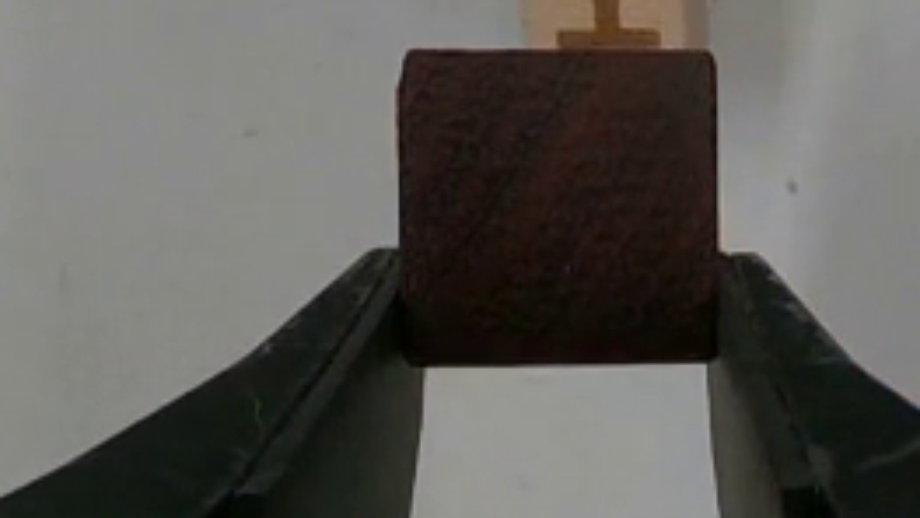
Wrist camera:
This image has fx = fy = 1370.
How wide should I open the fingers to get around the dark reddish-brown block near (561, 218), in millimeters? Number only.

29

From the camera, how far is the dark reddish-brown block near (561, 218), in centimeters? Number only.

12.5

